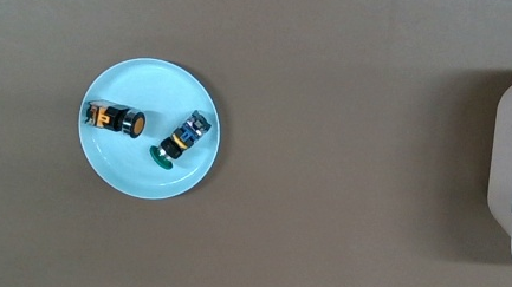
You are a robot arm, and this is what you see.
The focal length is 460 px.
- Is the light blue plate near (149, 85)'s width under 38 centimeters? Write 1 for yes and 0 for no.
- 1
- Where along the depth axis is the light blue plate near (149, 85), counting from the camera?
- 0.597 meters or so.
